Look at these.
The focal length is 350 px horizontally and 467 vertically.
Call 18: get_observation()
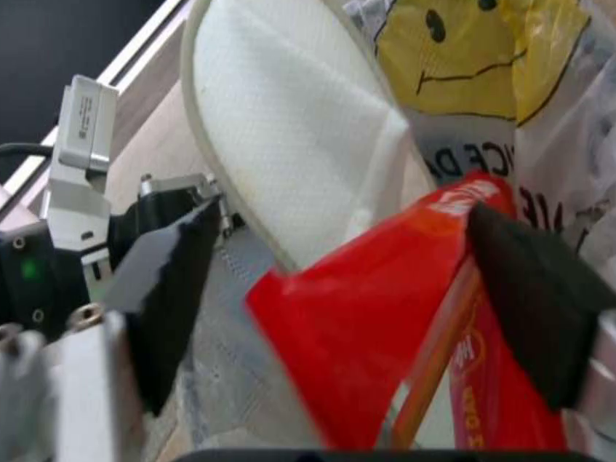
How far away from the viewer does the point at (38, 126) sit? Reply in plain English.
The distance from the camera to the point at (38, 126) comes out to 4.29 m.
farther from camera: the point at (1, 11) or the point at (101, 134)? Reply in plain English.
Measured from the camera, the farther of the point at (1, 11) and the point at (101, 134) is the point at (1, 11).
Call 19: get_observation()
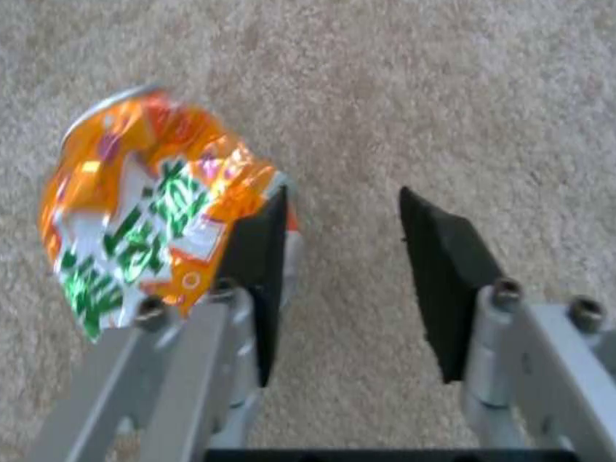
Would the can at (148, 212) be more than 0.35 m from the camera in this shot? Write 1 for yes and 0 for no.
0
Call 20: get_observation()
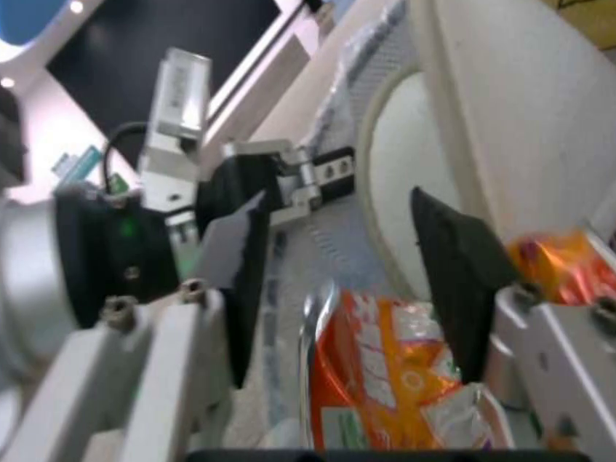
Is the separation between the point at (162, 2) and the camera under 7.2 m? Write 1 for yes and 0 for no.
1
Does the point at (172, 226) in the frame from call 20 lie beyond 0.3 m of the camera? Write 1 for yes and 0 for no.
0
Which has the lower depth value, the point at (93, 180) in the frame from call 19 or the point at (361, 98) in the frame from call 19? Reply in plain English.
Looking at the point at (93, 180) in the frame from call 19 and the point at (361, 98) in the frame from call 19, the camera sits closer to the point at (93, 180) in the frame from call 19.
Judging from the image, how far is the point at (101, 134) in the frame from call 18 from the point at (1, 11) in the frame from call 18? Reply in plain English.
A straight line from the point at (101, 134) in the frame from call 18 to the point at (1, 11) in the frame from call 18 would be 5.26 m long.
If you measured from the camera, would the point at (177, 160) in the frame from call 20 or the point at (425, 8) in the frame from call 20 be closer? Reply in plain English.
Between the point at (177, 160) in the frame from call 20 and the point at (425, 8) in the frame from call 20, the one that comes first in depth is the point at (425, 8) in the frame from call 20.
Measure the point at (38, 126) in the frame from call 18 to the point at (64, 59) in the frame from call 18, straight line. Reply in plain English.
The Euclidean distance from the point at (38, 126) in the frame from call 18 to the point at (64, 59) in the frame from call 18 measures 0.69 m.
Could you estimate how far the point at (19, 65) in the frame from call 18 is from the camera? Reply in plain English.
Along the camera's viewing axis, the point at (19, 65) in the frame from call 18 is 4.11 m out.
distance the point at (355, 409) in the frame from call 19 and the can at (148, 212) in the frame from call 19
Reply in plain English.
The can at (148, 212) in the frame from call 19 lies at a distance from the point at (355, 409) in the frame from call 19 of about 0.11 m.
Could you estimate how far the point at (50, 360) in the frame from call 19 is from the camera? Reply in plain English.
Seen from the camera, the point at (50, 360) in the frame from call 19 lies at a depth of 0.16 m.
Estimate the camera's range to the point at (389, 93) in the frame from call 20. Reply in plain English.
Measured from the camera, the point at (389, 93) in the frame from call 20 is 0.22 m away.
